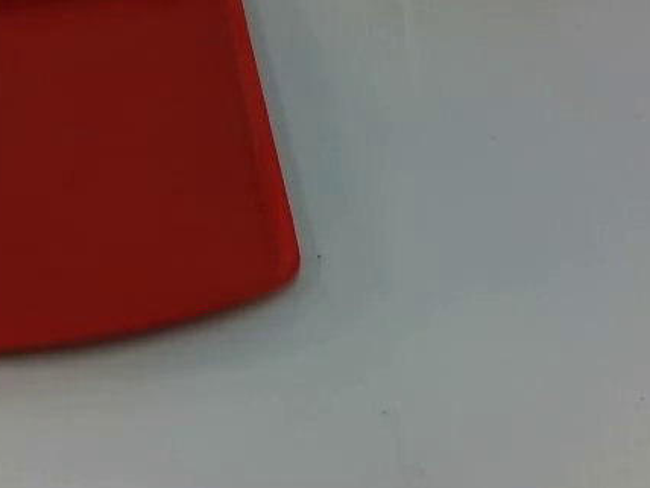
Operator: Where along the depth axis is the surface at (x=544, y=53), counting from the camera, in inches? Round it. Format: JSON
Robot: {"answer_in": 26}
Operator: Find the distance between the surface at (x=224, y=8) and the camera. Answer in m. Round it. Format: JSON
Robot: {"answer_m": 0.70}
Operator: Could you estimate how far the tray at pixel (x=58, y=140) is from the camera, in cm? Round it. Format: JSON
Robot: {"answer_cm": 60}
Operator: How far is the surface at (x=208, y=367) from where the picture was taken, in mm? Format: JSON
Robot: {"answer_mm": 476}
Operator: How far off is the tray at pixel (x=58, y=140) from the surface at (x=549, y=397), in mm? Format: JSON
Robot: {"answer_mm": 350}
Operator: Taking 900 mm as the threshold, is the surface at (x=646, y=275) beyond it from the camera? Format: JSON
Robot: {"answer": false}
